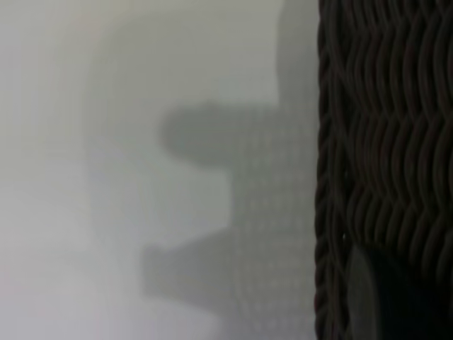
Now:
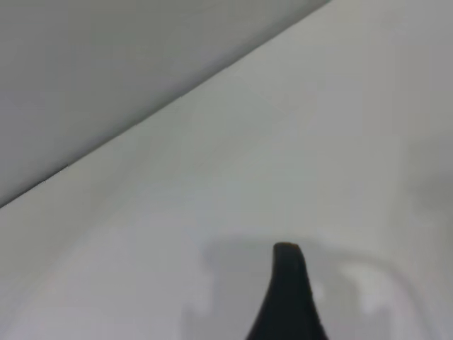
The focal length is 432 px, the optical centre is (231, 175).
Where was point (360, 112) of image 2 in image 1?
out of view
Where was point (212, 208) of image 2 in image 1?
[86, 56]
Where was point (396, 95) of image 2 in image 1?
out of view
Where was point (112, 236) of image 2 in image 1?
out of view
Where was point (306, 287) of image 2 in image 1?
on the gripper
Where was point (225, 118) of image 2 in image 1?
out of view
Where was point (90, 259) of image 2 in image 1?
out of view
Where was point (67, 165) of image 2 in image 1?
out of view
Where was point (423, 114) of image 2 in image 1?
out of view
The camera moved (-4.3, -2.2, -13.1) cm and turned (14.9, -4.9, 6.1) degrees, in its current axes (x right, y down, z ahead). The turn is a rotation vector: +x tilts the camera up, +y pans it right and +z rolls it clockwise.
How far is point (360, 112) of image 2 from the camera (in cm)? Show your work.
In image 1: out of view, so can't triangulate
Depth ≈ 38.1 cm
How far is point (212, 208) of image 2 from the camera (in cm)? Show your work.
In image 1: (86, 56)
Lens distortion: small
Corrected for the turn = (86, 56) rotated by (-14.9, 4.9, -6.1) degrees = (125, 186)
Shift in x = 125 − 212 = -87 px
Pixels from centre = 125 − 231 = -106 px
Depth = (focal length × move right − pixels from centre × move ahead) / shift = (432 × (-4.3) − (-106) × (-13.1)) / (-87) = (-1857.6 − 1388.6) / (-87) = -3246.2 / (-87) = 37.3 cm
